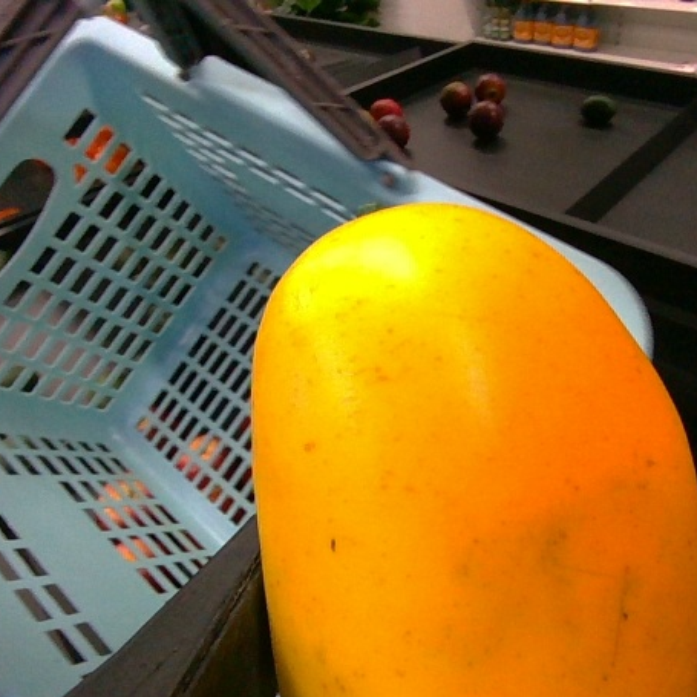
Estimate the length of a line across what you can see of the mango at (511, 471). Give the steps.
Real span ≈ 5.6 cm
Edges: (256, 486), (690, 462)
Span in pixels = √((690 - 256)² + (486 - 462)²) = 435 px
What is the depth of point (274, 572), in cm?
7.4
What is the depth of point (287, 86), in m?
0.24
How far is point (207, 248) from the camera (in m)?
0.48
